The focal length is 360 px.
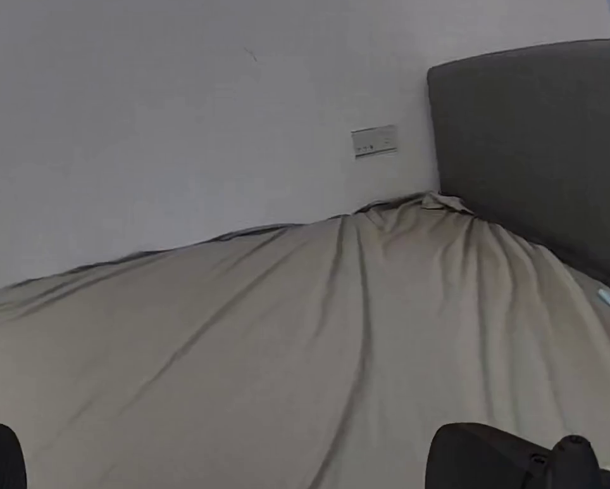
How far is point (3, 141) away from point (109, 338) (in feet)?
3.25

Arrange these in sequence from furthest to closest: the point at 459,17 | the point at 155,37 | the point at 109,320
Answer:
the point at 459,17
the point at 155,37
the point at 109,320

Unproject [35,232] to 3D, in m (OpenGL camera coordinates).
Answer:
(-1.075, 0.059, -1.170)

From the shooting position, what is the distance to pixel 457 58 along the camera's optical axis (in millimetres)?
1270

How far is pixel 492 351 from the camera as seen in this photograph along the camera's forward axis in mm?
556

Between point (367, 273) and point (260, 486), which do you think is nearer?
point (260, 486)

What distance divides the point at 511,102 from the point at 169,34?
109.6 cm

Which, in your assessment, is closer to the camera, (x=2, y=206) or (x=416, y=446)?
(x=416, y=446)

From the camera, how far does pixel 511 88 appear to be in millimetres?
823

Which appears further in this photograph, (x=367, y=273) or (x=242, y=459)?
(x=367, y=273)

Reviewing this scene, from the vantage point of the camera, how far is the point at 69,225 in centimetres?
119.5

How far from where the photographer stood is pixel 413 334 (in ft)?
2.10

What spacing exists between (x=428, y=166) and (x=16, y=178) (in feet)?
5.42

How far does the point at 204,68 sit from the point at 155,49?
18.7 centimetres

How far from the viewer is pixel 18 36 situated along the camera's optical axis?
91.1 centimetres

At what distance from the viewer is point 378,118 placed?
1.31m

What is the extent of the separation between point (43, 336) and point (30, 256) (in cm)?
64.0

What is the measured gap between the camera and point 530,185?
869mm

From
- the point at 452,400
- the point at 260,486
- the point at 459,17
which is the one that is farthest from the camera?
the point at 459,17

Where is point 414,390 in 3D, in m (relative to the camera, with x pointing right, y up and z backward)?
(0.176, -0.217, -0.513)

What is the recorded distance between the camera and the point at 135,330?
769 mm

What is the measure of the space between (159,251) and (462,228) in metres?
1.08

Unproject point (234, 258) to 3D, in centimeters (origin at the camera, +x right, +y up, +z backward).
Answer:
(-22.1, -4.5, -111.7)
